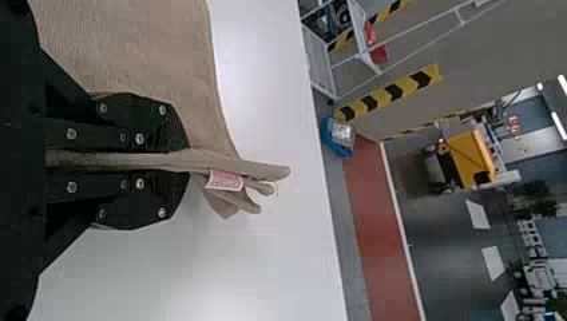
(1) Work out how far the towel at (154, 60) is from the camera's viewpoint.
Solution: I'd say 0.8 ft.
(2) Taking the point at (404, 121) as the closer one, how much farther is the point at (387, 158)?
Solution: My estimate is 2.3 ft.
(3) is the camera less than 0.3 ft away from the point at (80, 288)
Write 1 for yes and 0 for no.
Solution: 0
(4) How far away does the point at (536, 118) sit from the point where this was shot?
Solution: The point at (536, 118) sits about 34.6 ft away.
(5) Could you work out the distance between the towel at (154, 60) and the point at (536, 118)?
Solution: Around 45.7 ft, point to point.
